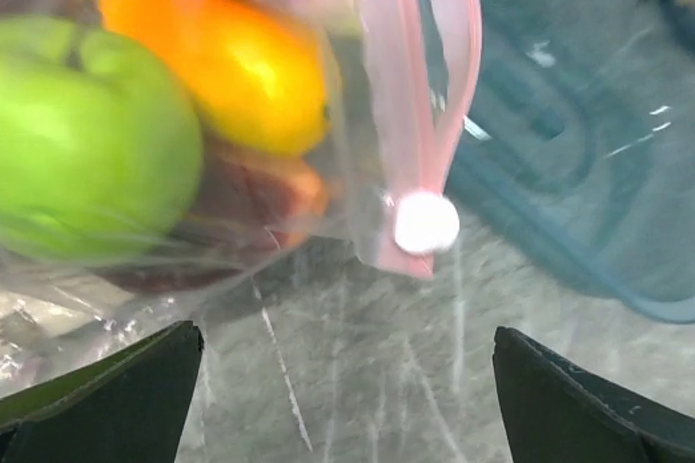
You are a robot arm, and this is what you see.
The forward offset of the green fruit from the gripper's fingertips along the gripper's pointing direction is 4.3 cm.
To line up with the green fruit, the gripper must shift left.
